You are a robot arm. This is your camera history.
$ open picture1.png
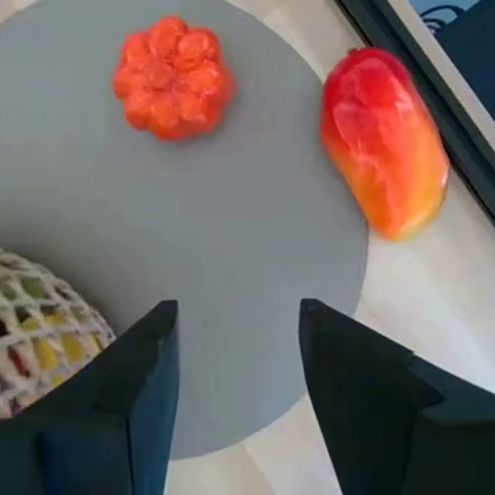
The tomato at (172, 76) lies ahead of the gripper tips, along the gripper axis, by 202 mm.
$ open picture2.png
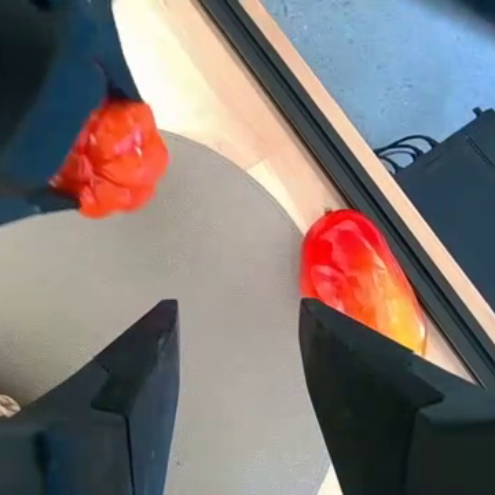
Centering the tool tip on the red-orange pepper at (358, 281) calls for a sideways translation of 85 mm right.
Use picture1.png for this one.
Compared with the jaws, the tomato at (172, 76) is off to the left.
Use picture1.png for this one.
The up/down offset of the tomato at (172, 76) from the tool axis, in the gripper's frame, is 57 mm up.
